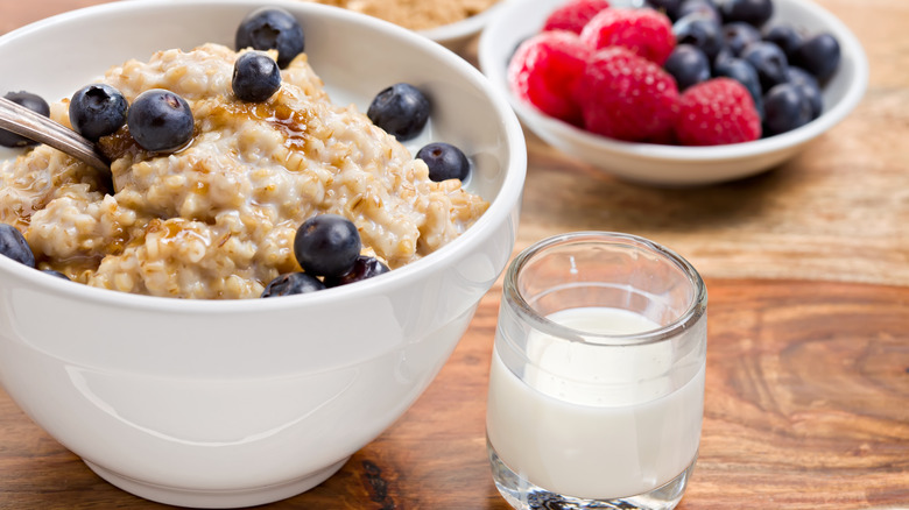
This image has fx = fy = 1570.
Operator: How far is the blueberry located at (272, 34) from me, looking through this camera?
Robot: 0.336 m
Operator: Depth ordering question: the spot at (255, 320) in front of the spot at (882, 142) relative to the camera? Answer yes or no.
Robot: yes
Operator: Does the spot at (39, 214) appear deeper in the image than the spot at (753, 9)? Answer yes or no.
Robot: no
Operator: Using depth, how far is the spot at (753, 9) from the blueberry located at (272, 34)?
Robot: 0.214 m
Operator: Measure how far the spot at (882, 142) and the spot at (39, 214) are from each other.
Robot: 0.273 m
